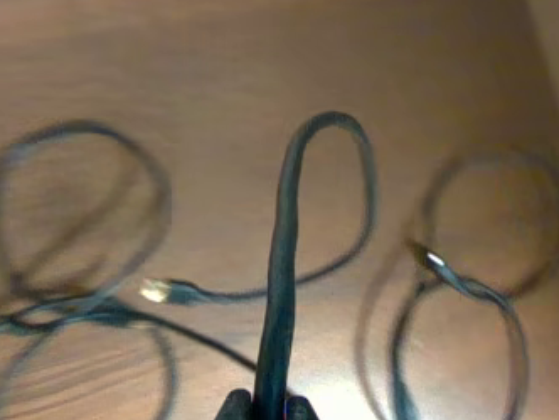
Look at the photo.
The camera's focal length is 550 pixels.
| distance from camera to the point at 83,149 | 428 millimetres |
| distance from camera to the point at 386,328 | 496 millimetres |
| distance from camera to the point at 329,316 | 479 millimetres |
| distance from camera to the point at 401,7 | 559 millimetres |
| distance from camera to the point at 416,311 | 510 millimetres |
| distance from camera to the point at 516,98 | 594 millimetres |
